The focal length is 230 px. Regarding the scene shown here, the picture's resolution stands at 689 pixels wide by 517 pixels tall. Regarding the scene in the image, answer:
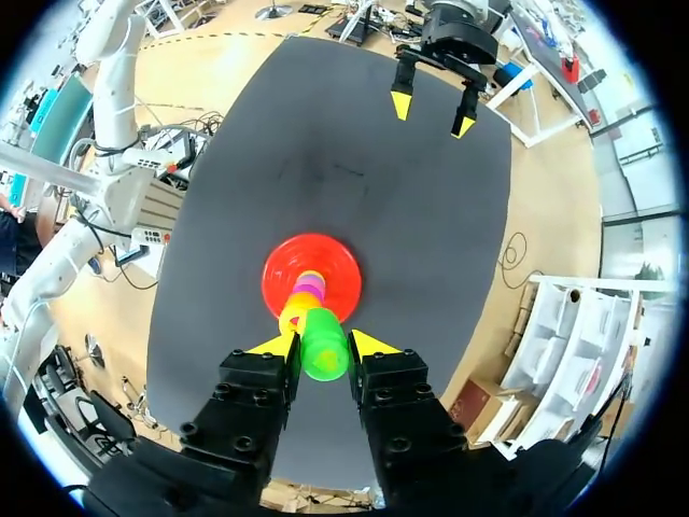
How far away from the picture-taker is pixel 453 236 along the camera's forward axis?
40.1 cm

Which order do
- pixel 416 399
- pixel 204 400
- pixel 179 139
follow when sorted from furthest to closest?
pixel 179 139 > pixel 204 400 > pixel 416 399

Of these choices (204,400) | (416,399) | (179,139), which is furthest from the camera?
(179,139)

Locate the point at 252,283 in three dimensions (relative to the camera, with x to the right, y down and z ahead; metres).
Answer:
(-0.147, 0.059, 0.403)

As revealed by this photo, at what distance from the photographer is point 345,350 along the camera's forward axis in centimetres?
9.9

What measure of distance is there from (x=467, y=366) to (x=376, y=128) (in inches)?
59.32

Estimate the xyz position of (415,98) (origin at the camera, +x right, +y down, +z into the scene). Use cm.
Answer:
(18.7, -34.5, 40.3)

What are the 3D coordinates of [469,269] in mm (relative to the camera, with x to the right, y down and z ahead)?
(279, 37, 400)

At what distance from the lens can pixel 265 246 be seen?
1.324ft

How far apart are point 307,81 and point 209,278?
0.473 metres

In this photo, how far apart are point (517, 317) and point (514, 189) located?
2.948 feet

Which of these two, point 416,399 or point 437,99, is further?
point 437,99

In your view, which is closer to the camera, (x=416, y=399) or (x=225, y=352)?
(x=416, y=399)

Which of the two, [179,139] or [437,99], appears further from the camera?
[179,139]

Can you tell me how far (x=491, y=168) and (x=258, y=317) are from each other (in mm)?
591

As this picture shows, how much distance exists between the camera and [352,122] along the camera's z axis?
0.404 meters

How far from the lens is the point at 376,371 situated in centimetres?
7.5

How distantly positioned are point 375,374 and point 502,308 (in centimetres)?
159.7

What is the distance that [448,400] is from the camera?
1172 millimetres

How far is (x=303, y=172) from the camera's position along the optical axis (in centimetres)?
40.4

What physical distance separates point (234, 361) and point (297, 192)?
360 mm

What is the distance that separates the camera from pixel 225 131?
15.89 inches

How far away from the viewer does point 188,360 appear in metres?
0.401
